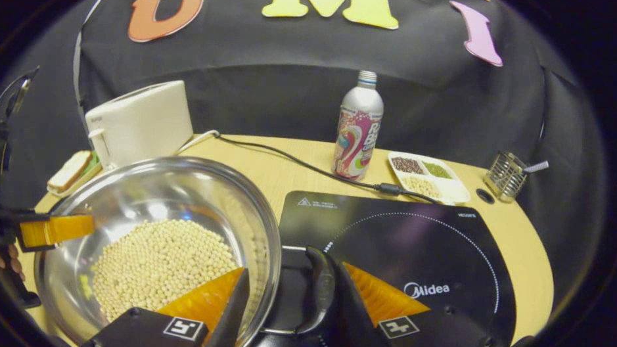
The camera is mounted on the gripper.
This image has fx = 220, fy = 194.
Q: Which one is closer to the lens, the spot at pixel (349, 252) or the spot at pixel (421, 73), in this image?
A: The nearer one is the spot at pixel (349, 252).
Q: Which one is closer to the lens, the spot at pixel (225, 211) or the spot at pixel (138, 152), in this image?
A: The nearer one is the spot at pixel (225, 211).
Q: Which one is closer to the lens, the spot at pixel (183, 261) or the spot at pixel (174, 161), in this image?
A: The nearer one is the spot at pixel (183, 261).
